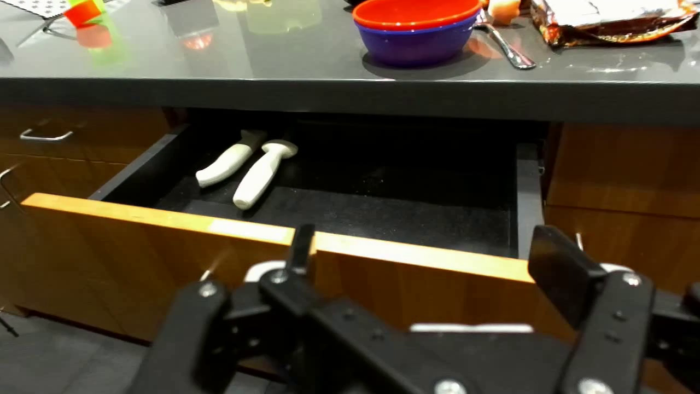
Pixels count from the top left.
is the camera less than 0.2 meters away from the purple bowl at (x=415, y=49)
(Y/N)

N

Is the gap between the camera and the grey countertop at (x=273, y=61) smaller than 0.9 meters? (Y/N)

Y

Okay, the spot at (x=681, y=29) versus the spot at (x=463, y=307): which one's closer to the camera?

The spot at (x=463, y=307) is closer.

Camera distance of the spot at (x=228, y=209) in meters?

The depth is 0.480 meters.

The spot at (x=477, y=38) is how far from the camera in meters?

0.478 meters.

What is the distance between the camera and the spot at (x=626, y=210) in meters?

I'd say 0.448 meters.

